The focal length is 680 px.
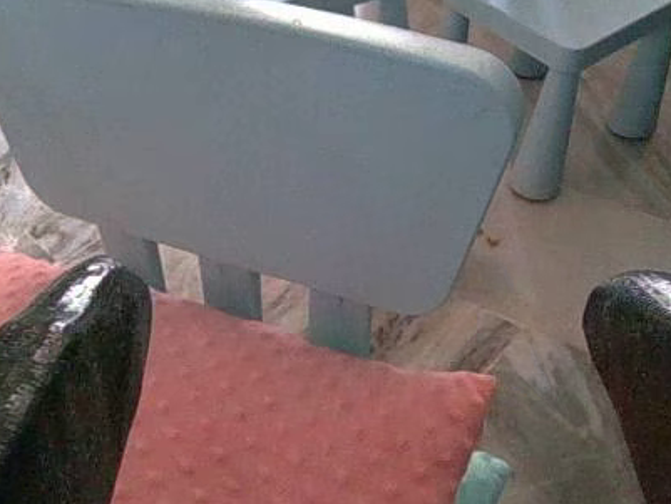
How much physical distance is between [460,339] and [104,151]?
0.68 meters

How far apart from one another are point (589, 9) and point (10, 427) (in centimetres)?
114.2

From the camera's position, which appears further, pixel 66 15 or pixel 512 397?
pixel 512 397

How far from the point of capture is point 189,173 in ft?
1.46

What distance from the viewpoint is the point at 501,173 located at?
360 millimetres

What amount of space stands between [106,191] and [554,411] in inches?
27.28

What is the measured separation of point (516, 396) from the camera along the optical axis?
949 mm

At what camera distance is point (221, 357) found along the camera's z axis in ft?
1.47

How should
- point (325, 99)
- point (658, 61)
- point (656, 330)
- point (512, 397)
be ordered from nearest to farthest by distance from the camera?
point (656, 330), point (325, 99), point (512, 397), point (658, 61)

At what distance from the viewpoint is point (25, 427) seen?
62 millimetres

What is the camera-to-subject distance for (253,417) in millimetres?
416

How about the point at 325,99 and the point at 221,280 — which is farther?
the point at 221,280

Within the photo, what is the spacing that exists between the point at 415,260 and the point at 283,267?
0.328 ft

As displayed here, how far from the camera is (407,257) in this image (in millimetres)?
422

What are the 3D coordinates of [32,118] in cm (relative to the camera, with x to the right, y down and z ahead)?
(-21.2, -9.3, 46.6)

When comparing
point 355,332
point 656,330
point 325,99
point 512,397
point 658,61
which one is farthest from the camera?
point 658,61

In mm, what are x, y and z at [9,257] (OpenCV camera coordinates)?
(-273, 4, 558)

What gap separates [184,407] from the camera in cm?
42.0

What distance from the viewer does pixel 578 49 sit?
982mm

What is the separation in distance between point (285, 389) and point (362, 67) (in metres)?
0.20

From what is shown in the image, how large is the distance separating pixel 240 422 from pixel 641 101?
1087 mm

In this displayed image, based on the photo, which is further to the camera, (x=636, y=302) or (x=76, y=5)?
(x=76, y=5)

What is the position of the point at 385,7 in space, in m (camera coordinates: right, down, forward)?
(0.087, -0.430, 1.197)
